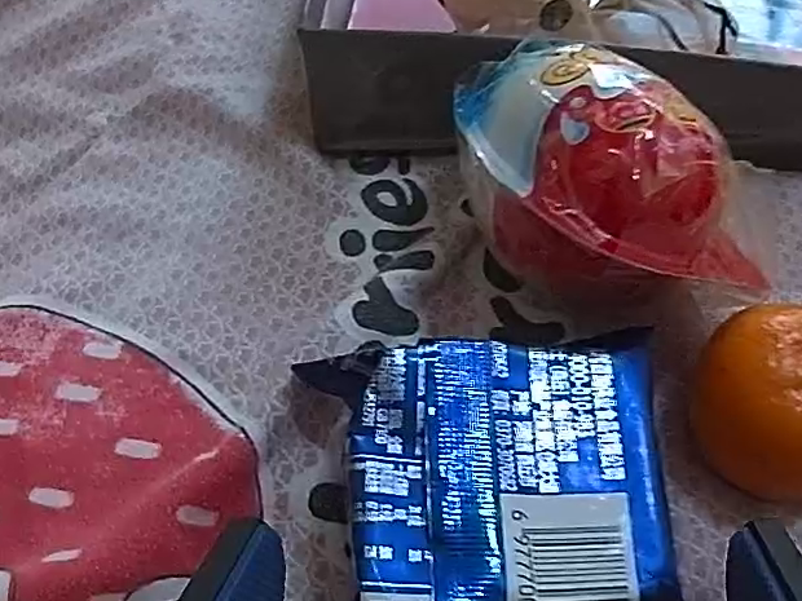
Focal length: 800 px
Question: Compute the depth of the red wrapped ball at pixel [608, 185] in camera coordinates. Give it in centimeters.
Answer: Approximately 13.8 cm.

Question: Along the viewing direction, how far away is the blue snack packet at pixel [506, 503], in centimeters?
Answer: 12.3 cm or so.

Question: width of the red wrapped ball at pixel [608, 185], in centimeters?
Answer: Something like 5.3 cm.

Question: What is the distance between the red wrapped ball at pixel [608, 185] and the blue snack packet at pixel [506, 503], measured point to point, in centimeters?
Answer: The distance is about 5.7 cm.

